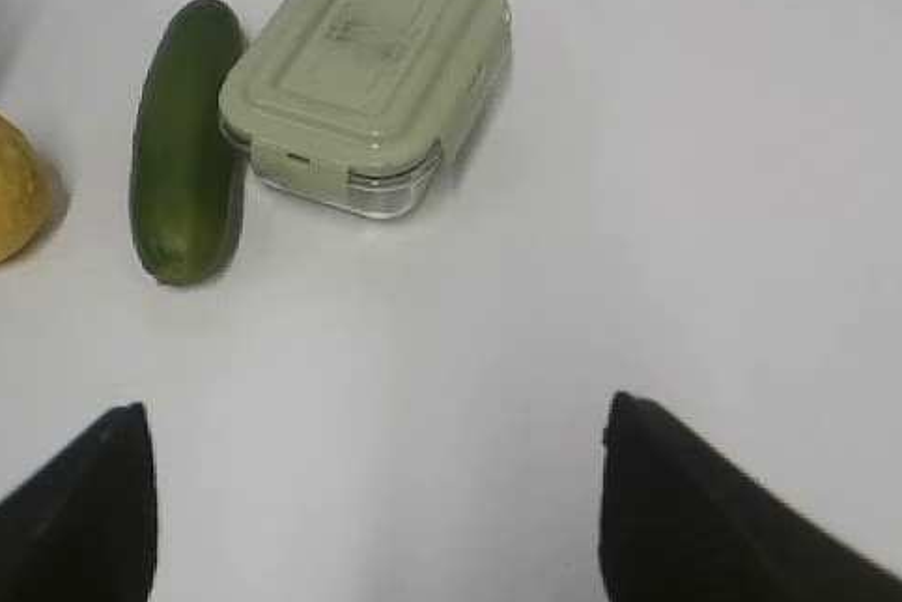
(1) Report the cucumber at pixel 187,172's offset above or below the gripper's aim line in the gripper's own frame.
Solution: down 54 millimetres
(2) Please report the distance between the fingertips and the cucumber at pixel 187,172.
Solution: approx. 308 millimetres
